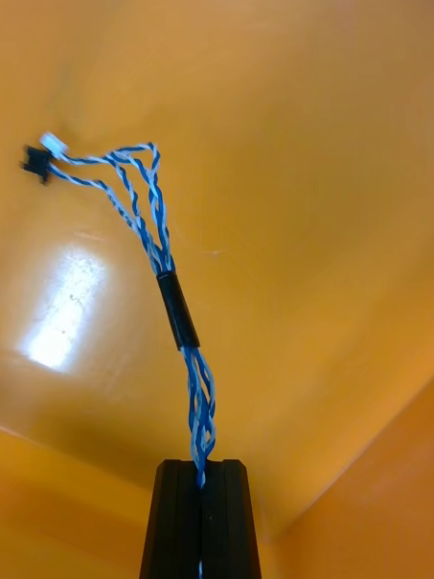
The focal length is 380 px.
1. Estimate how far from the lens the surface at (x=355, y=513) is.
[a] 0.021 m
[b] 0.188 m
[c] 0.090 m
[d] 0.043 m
[b] 0.188 m
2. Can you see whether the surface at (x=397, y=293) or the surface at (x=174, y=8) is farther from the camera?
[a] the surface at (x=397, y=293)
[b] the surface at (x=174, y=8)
[a] the surface at (x=397, y=293)
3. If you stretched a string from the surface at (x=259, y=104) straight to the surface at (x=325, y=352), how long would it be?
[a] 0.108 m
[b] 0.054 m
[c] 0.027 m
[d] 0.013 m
[a] 0.108 m
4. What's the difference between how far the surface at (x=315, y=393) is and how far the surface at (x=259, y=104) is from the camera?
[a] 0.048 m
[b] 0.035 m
[a] 0.048 m
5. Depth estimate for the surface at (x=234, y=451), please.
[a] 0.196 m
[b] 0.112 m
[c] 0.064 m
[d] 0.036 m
[a] 0.196 m
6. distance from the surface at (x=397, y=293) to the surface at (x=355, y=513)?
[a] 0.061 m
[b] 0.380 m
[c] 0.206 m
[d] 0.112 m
[d] 0.112 m
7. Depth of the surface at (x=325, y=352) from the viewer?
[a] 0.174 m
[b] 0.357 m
[a] 0.174 m
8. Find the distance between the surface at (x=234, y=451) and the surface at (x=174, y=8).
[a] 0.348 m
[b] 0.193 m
[b] 0.193 m
